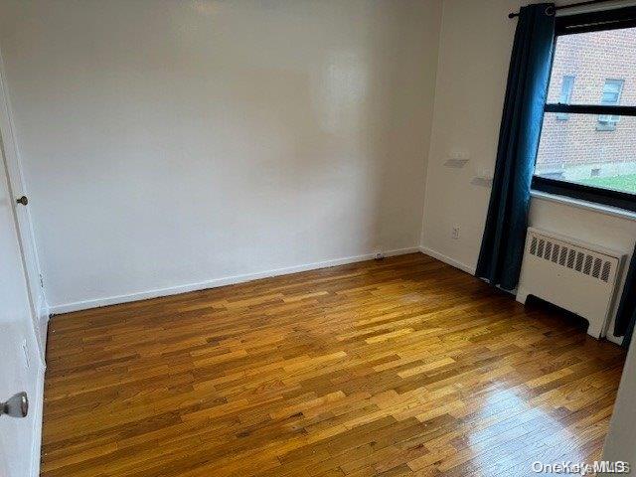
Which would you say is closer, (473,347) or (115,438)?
(115,438)

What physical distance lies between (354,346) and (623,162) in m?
2.16

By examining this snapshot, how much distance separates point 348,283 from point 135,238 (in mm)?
1737

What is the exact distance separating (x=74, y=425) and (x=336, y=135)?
281 centimetres

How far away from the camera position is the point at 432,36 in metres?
3.97

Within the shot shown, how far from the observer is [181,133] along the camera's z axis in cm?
321

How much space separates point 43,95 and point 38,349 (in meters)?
1.57

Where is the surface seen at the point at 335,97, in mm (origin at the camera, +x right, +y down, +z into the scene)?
(147, -1188, 3705)

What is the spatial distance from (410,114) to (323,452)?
123 inches

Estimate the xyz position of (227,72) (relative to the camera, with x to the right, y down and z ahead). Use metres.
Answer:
(-0.67, -1.23, 3.24)

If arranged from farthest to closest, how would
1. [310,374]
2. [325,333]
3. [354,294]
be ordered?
[354,294], [325,333], [310,374]

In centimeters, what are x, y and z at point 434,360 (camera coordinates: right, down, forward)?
(71, 74, 267)

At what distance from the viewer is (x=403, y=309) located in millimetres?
3322

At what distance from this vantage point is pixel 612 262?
282 centimetres

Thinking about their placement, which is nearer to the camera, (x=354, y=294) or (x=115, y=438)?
(x=115, y=438)

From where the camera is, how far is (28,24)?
104 inches

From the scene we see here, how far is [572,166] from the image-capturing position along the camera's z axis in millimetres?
3236

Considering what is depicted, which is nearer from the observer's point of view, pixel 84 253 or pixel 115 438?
pixel 115 438

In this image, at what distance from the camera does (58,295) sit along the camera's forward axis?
3.10 m

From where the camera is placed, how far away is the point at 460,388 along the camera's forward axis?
2.41 meters

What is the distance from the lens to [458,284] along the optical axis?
3811mm

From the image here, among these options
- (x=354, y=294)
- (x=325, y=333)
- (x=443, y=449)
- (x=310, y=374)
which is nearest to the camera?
(x=443, y=449)

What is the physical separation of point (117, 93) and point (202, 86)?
0.57 metres
